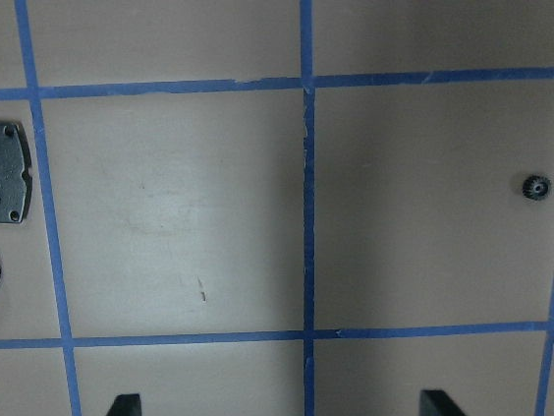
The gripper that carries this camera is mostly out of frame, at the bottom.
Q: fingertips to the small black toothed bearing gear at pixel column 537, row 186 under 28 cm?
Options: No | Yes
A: No
